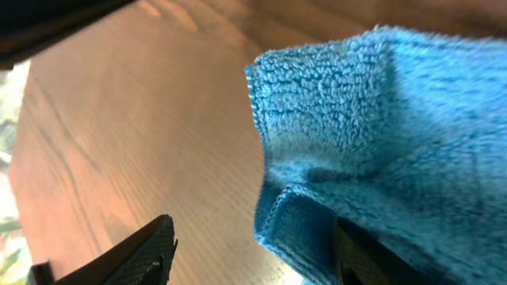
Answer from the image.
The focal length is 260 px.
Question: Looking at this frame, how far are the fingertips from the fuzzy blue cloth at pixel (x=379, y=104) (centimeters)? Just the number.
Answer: 6

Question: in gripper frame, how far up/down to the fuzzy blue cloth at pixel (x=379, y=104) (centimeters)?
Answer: up by 5

